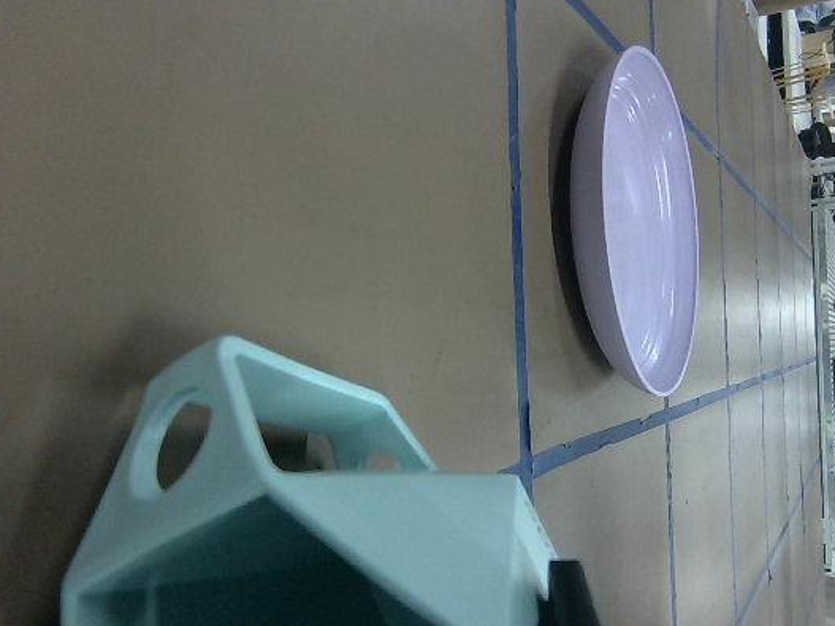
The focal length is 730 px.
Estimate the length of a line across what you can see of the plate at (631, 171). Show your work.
Actual span ≈ 18.2 cm
Opposite edges: (634, 48), (634, 382)
Span in pixels = 382 - 48 = 334 px
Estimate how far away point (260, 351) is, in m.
0.162
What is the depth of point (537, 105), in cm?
34.8
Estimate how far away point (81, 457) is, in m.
0.144
